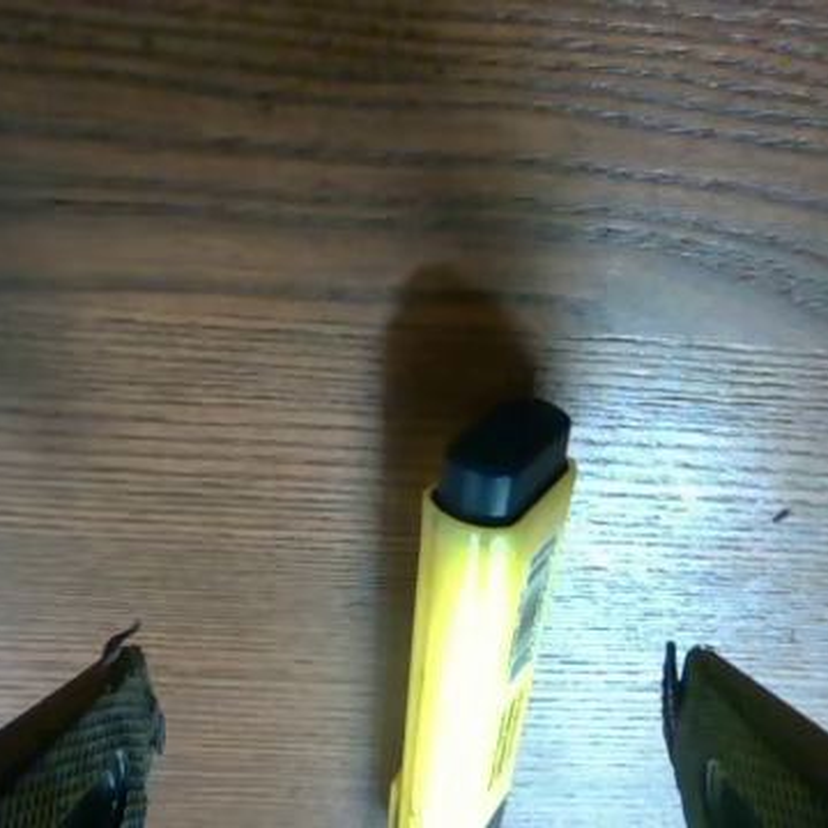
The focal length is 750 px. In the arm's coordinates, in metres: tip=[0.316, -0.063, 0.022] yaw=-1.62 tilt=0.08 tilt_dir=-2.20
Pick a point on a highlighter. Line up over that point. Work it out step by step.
Highlighter: at (479, 645)
Where the gripper would land: (409, 619)
Error right in the image ~ 0.009 m
Error up in the image ~ -0.002 m
Image right, in the arm's axes = (cos(yaw), sin(yaw)) = (cos(-1.62), sin(-1.62)) = (-0.049, -0.999)
Image up, in the arm's axes = (-sin(yaw), cos(yaw)) = (0.999, -0.049)
Move = error right * image right + error up * image up = 0.009 * (-0.049, -0.999) + (-0.002) * (0.999, -0.049) = (-0.002, -0.009) m
New position = tip + move = (0.316, -0.063) + (-0.002, -0.009) = (0.314, -0.072) m
Length of the move = sqrt((-0.002)**2 + (-0.009)**2) = 0.009 m
Lined up to begin with (within 0.02 m)? 0.009 < 0.02, so yes
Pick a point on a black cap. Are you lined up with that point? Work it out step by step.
Black cap: at (507, 461)
Where the gripper would land: (409, 619)
Error right in the image ~ 0.012 m
Error up in the image ~ 0.025 m
Image right, in the arm's axes = (cos(yaw), sin(yaw)) = (cos(-1.62), sin(-1.62)) = (-0.049, -0.999)
Image up, in the arm's axes = (-sin(yaw), cos(yaw)) = (0.999, -0.049)
Move = error right * image right + error up * image up = 0.012 * (-0.049, -0.999) + 0.025 * (0.999, -0.049) = (0.024, -0.013) m
New position = tip + move = (0.316, -0.063) + (0.024, -0.013) = (0.340, -0.076) m
Length of the move = sqrt(0.024**2 + (-0.013)**2) = 0.027 m
Lined up (within 0.02 m)? 0.027 >= 0.02, so no
